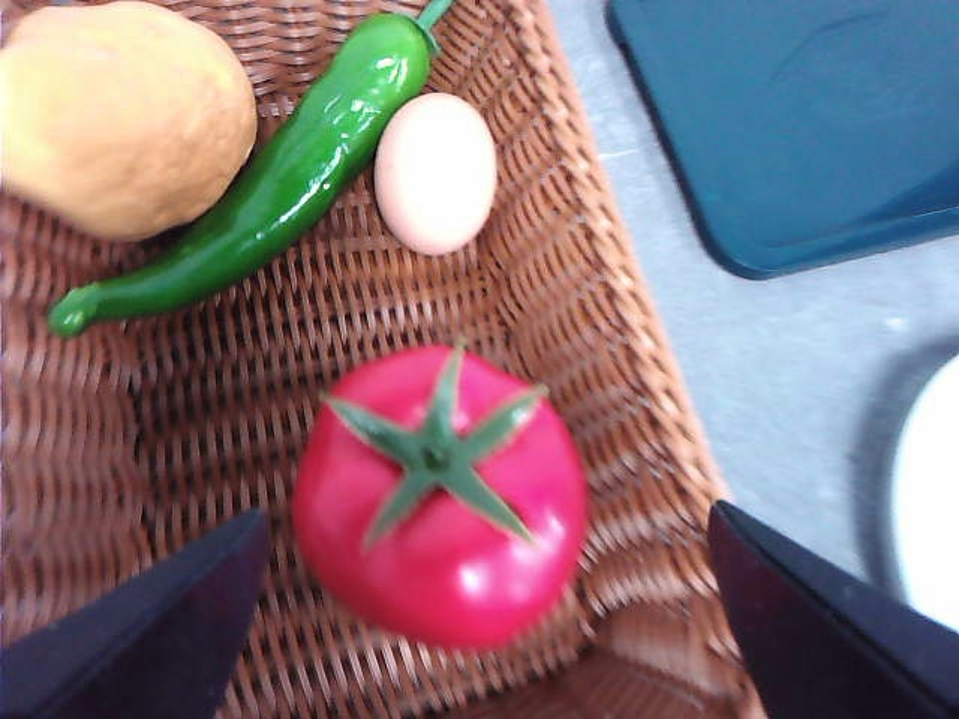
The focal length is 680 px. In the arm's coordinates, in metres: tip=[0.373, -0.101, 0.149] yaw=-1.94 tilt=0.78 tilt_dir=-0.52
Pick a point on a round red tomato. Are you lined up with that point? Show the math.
Round red tomato: pixel (438, 502)
Where the gripper would land if lowered vertically: (470, 557)
Gap right in the image ≈ -0.008 m
Gap up in the image ≈ 0.013 m
Image right, in the arm's axes = (cos(yaw), sin(yaw)) = (cos(-1.94), sin(-1.94)) = (-0.361, -0.933)
Image up, in the arm's axes = (-sin(yaw), cos(yaw)) = (0.933, -0.361)
Move = gap right · image right + gap up · image up = -0.008 · (-0.361, -0.933) + 0.013 · (0.933, -0.361) = (0.015, 0.003) m
New position = tip + move = (0.373, -0.101) + (0.015, 0.003) = (0.388, -0.098) m
Distance to move = √(0.015² + 0.003²) = 0.015 m
Lined up (within 0.02 m)? 0.015 < 0.02, so yes
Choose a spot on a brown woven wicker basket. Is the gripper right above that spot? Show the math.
Brown woven wicker basket: pixel (600, 321)
Where the gripper would land if lowered vertically: (470, 557)
Gap right in the image ≈ 0.044 m
Gap up in the image ≈ 0.076 m
Image right, in the arm's axes = (cos(yaw), sin(yaw)) = (cos(-1.94), sin(-1.94)) = (-0.361, -0.933)
Image up, in the arm's axes = (-sin(yaw), cos(yaw)) = (0.933, -0.361)
Move = gap right · image right + gap up · image up = 0.044 · (-0.361, -0.933) + 0.076 · (0.933, -0.361) = (0.055, -0.068) m
New position = tip + move = (0.373, -0.101) + (0.055, -0.068) = (0.428, -0.169) m
Distance to move = √(0.055² + (-0.068)²) = 0.087 m
Lined up (within 0.02 m)? 0.087 ≥ 0.02, so no
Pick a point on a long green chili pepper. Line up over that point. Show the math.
Long green chili pepper: pixel (262, 186)
Where the gripper would land if lowered vertically: (470, 557)
Gap right in the image ≈ -0.068 m
Gap up in the image ≈ 0.127 m
Image right, in the arm's axes = (cos(yaw), sin(yaw)) = (cos(-1.94), sin(-1.94)) = (-0.361, -0.933)
Image up, in the arm's axes = (-sin(yaw), cos(yaw)) = (0.933, -0.361)
Move = gap right · image right + gap up · image up = -0.068 · (-0.361, -0.933) + 0.127 · (0.933, -0.361) = (0.143, 0.018) m
New position = tip + move = (0.373, -0.101) + (0.143, 0.018) = (0.516, -0.083) m
Distance to move = √(0.143² + 0.018²) = 0.144 m
Lined up already (within 0.02 m)? 0.144 ≥ 0.02, so no
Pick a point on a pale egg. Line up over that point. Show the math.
Pale egg: pixel (436, 171)
Where the gripper would land if lowered vertically: (470, 557)
Gap right in the image ≈ -0.010 m
Gap up in the image ≈ 0.130 m
Image right, in the arm's axes = (cos(yaw), sin(yaw)) = (cos(-1.94), sin(-1.94)) = (-0.361, -0.933)
Image up, in the arm's axes = (-sin(yaw), cos(yaw)) = (0.933, -0.361)
Move = gap right · image right + gap up · image up = -0.010 · (-0.361, -0.933) + 0.130 · (0.933, -0.361) = (0.125, -0.038) m
New position = tip + move = (0.373, -0.101) + (0.125, -0.038) = (0.498, -0.139) m
Distance to move = √(0.125² + (-0.038)²) = 0.131 m
Lined up already (within 0.02 m)? 0.131 ≥ 0.02, so no
